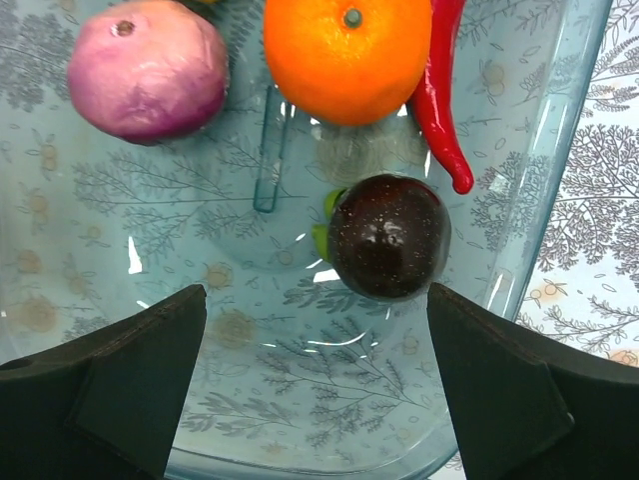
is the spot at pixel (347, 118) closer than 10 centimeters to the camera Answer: nope
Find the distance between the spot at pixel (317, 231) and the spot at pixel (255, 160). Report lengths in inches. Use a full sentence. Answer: The straight-line distance between the spot at pixel (317, 231) and the spot at pixel (255, 160) is 2.3 inches.
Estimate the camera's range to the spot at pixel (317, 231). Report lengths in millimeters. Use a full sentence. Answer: The distance from the camera to the spot at pixel (317, 231) is 240 millimeters.
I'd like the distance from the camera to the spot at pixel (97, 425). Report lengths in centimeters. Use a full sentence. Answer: The distance from the camera to the spot at pixel (97, 425) is 7.8 centimeters.
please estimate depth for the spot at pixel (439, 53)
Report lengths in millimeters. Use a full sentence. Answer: From the viewpoint of this photo, the spot at pixel (439, 53) is 190 millimeters away.
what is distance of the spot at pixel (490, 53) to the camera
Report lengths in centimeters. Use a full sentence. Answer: Along the camera's viewing axis, the spot at pixel (490, 53) is 21.2 centimeters out.
